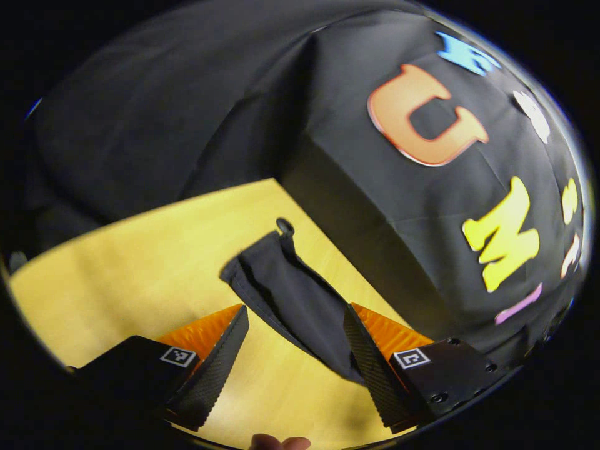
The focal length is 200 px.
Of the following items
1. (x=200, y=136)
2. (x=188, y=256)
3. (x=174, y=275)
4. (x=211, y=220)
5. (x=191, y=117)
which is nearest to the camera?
(x=174, y=275)

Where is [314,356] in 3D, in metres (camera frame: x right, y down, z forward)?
(0.021, 0.229, 0.245)

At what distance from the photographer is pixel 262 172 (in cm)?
55.2

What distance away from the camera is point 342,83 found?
361 millimetres

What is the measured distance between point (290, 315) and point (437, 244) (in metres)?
0.41

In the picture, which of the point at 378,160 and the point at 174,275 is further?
the point at 378,160

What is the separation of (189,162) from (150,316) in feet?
1.62

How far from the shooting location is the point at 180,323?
17.0 centimetres

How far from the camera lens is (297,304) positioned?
0.30 meters

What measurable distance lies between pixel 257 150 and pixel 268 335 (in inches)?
19.81

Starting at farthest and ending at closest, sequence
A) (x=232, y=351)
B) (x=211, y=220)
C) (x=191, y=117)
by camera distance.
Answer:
(x=191, y=117) → (x=211, y=220) → (x=232, y=351)

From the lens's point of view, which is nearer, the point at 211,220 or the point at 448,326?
the point at 211,220

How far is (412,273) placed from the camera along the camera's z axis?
0.48 meters

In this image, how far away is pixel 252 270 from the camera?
291 mm

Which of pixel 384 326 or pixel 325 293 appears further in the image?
pixel 325 293

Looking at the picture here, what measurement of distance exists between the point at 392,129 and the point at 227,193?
406 millimetres

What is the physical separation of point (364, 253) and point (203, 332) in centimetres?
49.4

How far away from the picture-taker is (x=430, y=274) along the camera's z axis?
1.491 feet

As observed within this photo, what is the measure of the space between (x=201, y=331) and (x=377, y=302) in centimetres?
55.8

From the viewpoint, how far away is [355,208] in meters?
0.47

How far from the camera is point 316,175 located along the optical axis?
482 mm

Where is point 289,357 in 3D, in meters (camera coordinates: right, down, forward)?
(-0.016, 0.211, 0.223)

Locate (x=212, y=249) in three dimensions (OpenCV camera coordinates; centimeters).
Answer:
(-13.2, 4.2, 27.9)
